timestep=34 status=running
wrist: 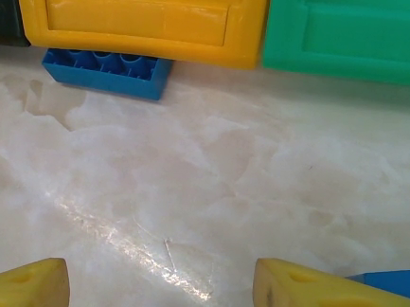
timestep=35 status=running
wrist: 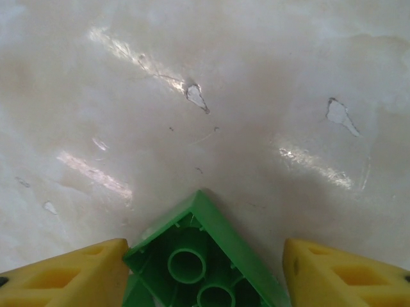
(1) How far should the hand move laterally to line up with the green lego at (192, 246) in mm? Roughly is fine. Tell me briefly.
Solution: Roughly 5 mm to the left.
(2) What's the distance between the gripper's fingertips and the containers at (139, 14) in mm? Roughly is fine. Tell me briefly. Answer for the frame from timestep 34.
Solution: 123 mm.
